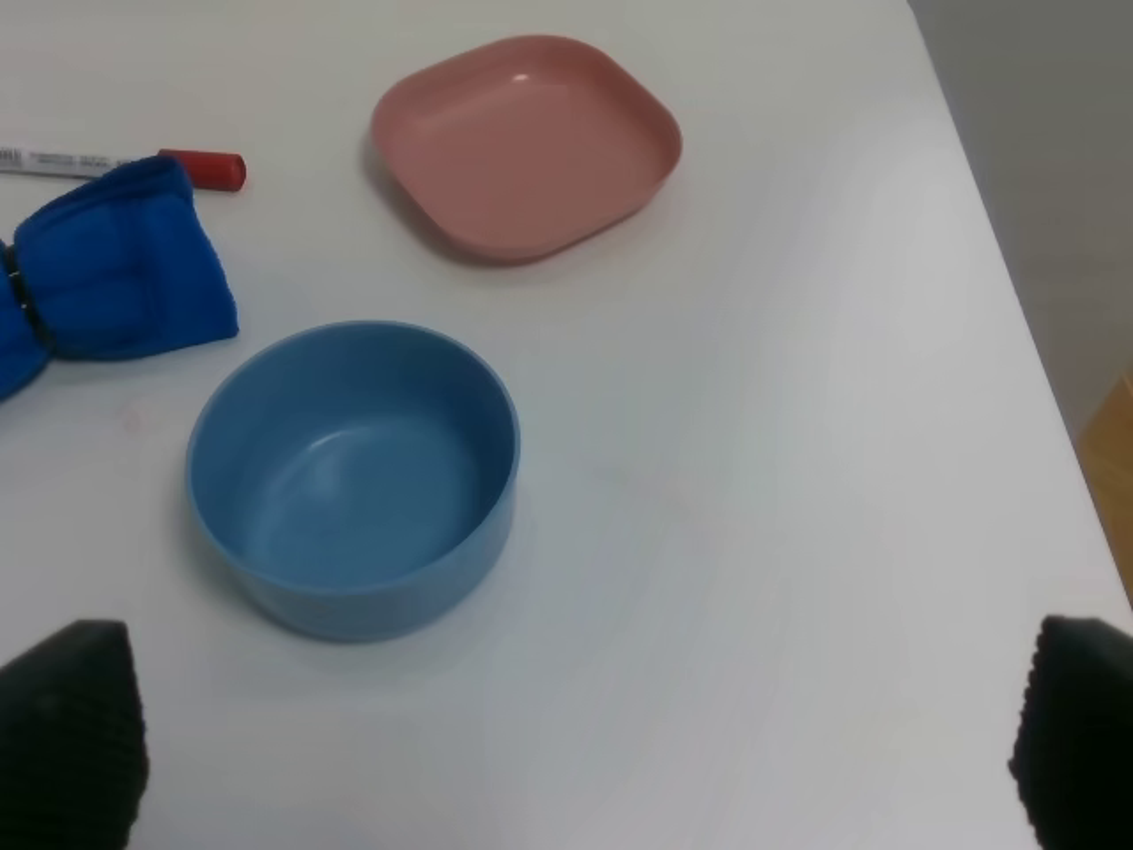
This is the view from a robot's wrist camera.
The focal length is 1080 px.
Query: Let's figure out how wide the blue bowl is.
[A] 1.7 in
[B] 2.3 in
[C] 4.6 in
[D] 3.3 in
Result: C
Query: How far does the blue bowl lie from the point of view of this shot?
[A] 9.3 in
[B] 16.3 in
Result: B
